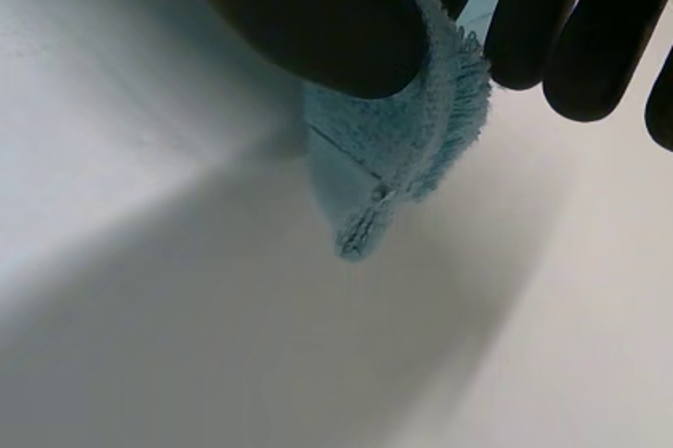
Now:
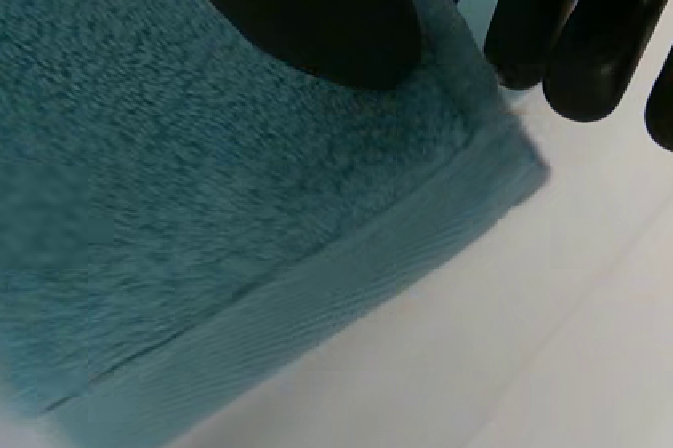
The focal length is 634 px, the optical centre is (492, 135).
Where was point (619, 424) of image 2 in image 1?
out of view
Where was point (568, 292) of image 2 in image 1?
out of view
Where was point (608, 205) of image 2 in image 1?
out of view
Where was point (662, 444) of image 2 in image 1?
out of view
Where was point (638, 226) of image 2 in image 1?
out of view
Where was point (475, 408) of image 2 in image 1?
out of view
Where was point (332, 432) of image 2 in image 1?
out of view
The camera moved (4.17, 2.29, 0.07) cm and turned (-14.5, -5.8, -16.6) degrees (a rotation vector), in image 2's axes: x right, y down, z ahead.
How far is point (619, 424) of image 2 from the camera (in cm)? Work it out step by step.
Match in image 1: out of view, so can't triangulate
Estimated depth ≈ 25.9 cm
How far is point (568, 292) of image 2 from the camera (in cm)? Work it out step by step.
Match in image 1: out of view, so can't triangulate
Estimated depth ≈ 25.5 cm
